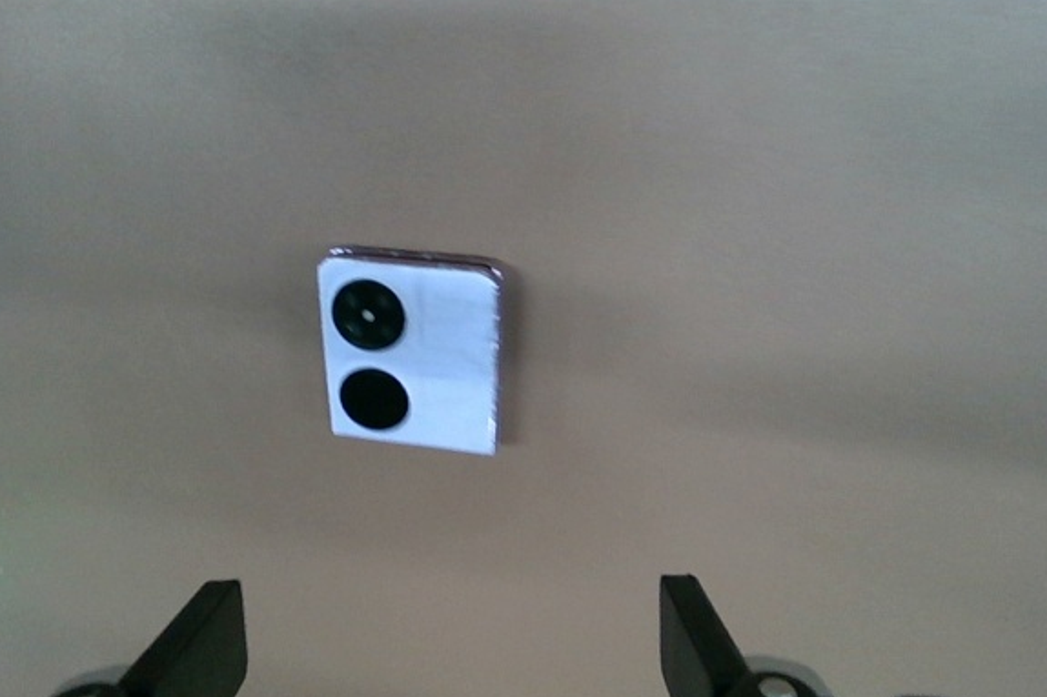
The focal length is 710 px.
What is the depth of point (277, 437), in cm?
33.8
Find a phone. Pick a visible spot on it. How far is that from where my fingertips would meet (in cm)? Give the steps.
Where the fingertips would meet: at (453, 588), depth ≈ 16.4 cm
Phone: at (410, 352), depth ≈ 28.6 cm
Ahead = object depth − fingertip depth = 28.6 − 16.4 = 12.2 cm
Right of the fingertips ≈ -2.5 cm
Down from the fingertips ≈ -5.2 cm
Straight-line distance = √(ahead² + right² + down²) = √(12.2² + (-2.5)² + (-5.2)²) = 13.5 cm
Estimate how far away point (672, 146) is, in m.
0.25
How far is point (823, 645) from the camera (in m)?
0.33
